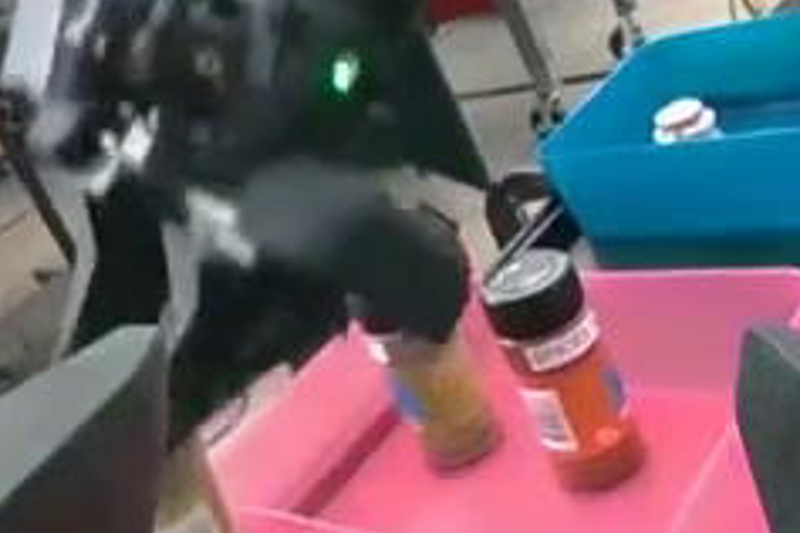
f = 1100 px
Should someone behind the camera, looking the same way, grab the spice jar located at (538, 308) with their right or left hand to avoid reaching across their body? right
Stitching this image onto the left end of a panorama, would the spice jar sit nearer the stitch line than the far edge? yes
